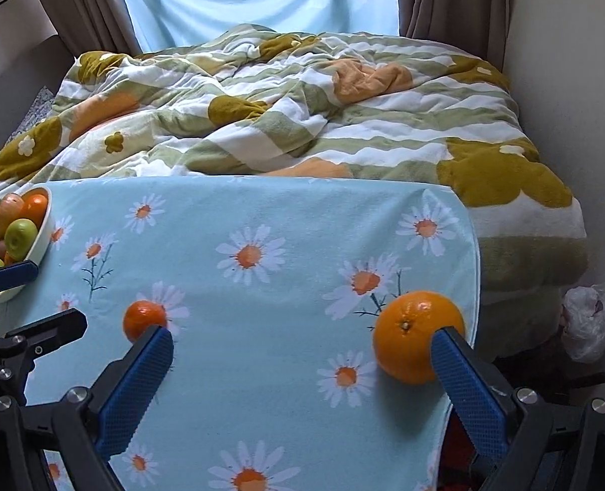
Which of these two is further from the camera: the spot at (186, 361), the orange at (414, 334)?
the spot at (186, 361)

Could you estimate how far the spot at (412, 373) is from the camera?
about 158 mm

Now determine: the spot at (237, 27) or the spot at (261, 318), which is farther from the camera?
the spot at (237, 27)

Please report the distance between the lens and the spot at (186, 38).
about 1247 mm

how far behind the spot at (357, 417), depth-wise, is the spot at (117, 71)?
about 598 mm

